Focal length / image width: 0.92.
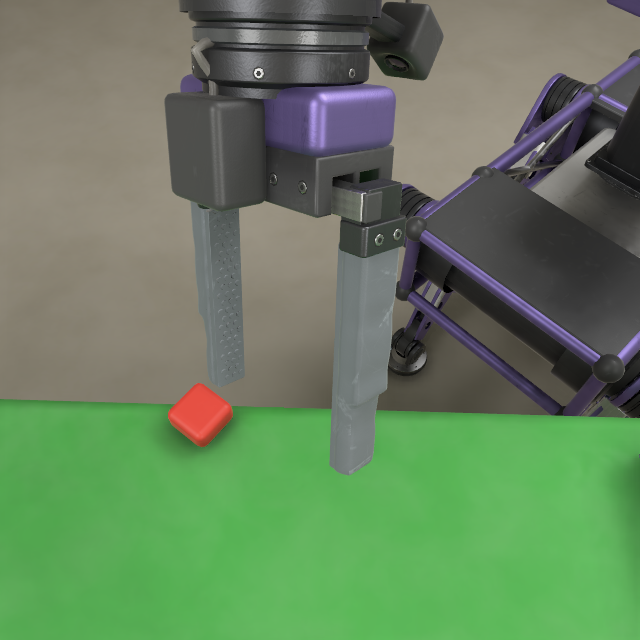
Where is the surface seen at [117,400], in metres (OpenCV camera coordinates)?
(-0.416, 0.166, 1.218)

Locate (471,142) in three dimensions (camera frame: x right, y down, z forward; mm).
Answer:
(425, -498, 1662)

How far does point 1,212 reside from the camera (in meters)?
1.51

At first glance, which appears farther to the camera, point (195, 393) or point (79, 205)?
point (79, 205)

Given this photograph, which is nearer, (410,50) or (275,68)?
(275,68)

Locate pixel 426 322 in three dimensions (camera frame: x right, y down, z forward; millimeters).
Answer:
(214, 5, 1187)

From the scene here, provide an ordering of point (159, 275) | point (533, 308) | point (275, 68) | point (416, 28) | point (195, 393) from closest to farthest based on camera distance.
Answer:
point (275, 68) < point (416, 28) < point (195, 393) < point (533, 308) < point (159, 275)

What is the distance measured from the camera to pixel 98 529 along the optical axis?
1.162ft

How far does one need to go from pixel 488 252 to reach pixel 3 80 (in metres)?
1.71

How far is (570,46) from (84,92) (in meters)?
1.54

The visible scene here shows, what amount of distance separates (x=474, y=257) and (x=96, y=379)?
0.84m

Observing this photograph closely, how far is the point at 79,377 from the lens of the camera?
124.7 centimetres

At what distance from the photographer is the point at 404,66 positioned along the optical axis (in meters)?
0.27

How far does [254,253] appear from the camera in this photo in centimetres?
143.6

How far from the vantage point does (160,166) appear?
1.61m

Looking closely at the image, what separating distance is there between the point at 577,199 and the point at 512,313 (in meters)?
0.21

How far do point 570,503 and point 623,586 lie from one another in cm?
5.1

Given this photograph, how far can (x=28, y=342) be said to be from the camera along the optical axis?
1295 millimetres

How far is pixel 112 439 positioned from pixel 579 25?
217.6 cm

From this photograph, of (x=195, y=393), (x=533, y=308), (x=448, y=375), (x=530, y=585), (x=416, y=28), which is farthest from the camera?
(x=448, y=375)

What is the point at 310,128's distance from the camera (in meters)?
0.19

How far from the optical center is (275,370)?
1257mm

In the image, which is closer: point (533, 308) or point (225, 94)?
point (225, 94)
